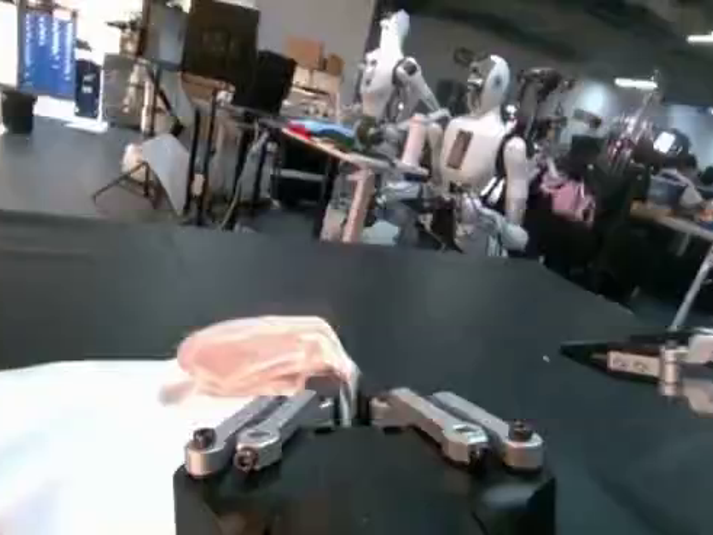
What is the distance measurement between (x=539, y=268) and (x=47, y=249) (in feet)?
2.451

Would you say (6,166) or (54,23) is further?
(54,23)

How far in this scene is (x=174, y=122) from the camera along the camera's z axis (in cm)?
378.3

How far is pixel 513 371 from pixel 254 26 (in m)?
2.069

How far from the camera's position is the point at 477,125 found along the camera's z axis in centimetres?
210.4

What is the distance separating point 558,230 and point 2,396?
3139mm

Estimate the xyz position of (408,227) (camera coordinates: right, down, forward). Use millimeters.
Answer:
(378, -293, 3567)

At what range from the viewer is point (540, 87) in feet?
8.649

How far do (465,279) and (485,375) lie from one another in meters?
0.262

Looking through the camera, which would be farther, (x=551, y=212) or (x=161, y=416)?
(x=551, y=212)

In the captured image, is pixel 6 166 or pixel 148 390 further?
pixel 6 166

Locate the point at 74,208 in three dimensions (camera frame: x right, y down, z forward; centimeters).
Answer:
(-177.3, -37.0, 288.9)

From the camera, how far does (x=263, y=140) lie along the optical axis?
224.2cm

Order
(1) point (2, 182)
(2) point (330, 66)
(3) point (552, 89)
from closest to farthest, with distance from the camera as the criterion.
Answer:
(3) point (552, 89) → (1) point (2, 182) → (2) point (330, 66)

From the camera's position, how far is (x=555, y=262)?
3.014 meters

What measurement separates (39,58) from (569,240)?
646.8 cm

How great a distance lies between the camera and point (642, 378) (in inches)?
10.56

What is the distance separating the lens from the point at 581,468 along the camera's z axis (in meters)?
0.357

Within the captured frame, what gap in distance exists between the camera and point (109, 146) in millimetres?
4691

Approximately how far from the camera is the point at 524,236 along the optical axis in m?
2.022

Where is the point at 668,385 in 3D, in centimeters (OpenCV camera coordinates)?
(15.9, 6.1, 25.4)

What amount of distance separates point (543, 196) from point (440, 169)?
46.52 inches

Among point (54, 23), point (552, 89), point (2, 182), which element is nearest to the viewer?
point (552, 89)
